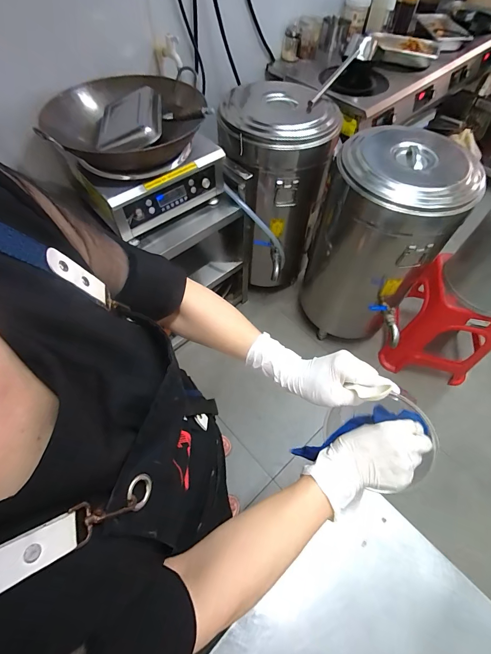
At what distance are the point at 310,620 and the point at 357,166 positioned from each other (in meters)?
1.080

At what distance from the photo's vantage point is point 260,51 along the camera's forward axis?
4.496 ft

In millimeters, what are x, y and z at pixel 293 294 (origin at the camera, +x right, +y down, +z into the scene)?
(250, -172, 1652)

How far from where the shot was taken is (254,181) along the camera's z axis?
3.761 ft

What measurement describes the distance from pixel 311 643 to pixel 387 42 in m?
2.059

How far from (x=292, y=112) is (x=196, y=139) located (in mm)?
350

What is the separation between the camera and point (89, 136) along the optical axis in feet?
3.397

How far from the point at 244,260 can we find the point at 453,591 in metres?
1.209

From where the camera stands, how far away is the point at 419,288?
62.68 inches

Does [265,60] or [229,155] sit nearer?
[229,155]

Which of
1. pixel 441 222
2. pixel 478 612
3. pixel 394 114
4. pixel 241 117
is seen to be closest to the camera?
pixel 478 612

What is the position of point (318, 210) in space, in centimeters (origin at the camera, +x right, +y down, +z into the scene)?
(32.2, -51.1, 139.2)

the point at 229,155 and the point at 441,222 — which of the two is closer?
the point at 441,222

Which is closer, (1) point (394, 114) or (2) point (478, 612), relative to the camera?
(2) point (478, 612)

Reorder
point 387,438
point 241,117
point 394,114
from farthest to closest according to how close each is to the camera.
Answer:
point 394,114, point 241,117, point 387,438

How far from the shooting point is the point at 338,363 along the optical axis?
0.388 metres

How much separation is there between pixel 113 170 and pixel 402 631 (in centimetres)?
116.6

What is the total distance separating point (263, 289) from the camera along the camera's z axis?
1729 millimetres

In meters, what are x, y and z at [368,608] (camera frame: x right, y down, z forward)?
(0.181, 0.414, 0.466)

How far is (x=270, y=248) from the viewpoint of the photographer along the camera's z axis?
4.282 ft

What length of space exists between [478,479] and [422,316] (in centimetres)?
65.6

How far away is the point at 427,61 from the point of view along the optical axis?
1397mm

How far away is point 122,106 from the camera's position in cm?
100.5
